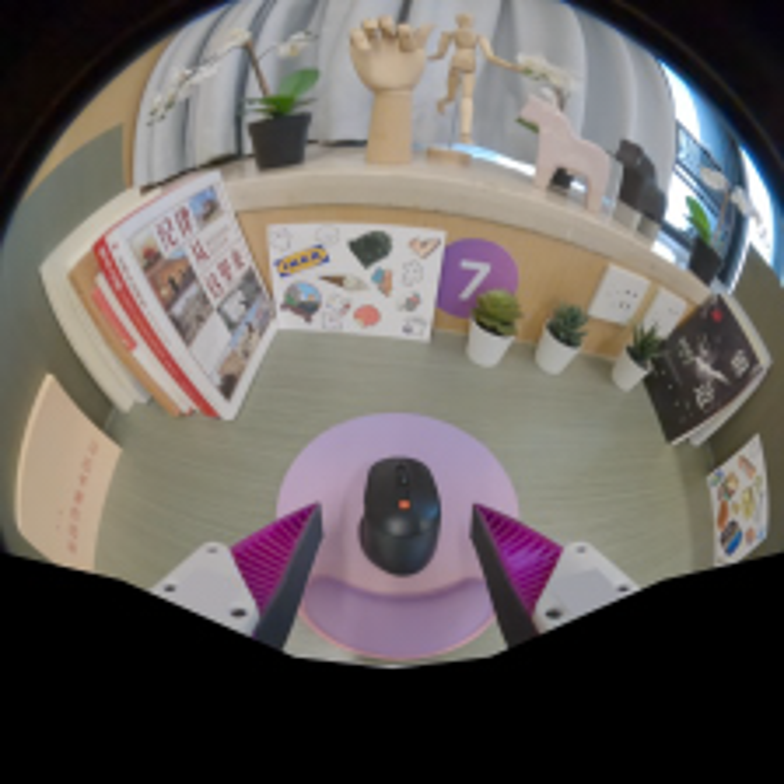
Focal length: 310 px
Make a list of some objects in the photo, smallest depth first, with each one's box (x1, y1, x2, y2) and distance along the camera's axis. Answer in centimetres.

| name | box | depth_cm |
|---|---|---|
| purple round mouse pad | [276, 413, 518, 658] | 19.2 |
| book | [94, 172, 276, 420] | 21.8 |
| black computer mouse | [360, 458, 441, 578] | 23.1 |
| white wall socket | [588, 266, 651, 326] | 32.5 |
| purple round number sign | [438, 238, 518, 318] | 34.6 |
| small potted succulent | [536, 304, 588, 374] | 35.4 |
| small potted succulent | [612, 326, 665, 392] | 35.9 |
| small potted succulent | [466, 290, 522, 368] | 35.9 |
| white orchid black pot | [612, 350, 651, 392] | 36.4 |
| white orchid black pot | [466, 318, 514, 368] | 36.5 |
| white orchid black pot | [536, 326, 581, 374] | 36.8 |

